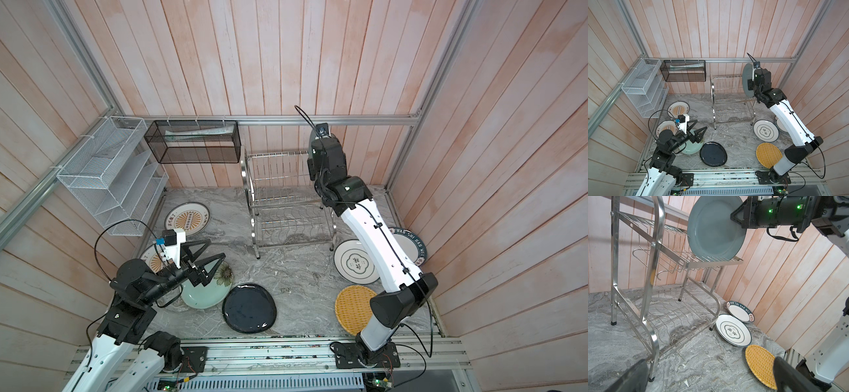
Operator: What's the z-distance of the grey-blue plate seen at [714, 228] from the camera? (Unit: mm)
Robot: That's 409 millimeters.
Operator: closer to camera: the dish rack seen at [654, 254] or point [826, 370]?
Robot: That would be the dish rack seen at [654, 254].
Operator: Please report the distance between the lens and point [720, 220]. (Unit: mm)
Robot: Roughly 397 millimeters from the viewpoint.
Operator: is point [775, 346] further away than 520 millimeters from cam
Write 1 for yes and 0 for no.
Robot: 1
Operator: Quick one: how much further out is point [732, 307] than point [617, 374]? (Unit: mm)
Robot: Estimated 536 millimeters.
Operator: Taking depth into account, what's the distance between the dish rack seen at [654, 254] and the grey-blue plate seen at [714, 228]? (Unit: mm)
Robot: Approximately 246 millimeters.
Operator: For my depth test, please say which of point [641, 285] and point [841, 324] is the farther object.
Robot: Point [641, 285] lies farther out.
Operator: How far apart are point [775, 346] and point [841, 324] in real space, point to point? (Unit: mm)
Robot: approx 368 millimeters
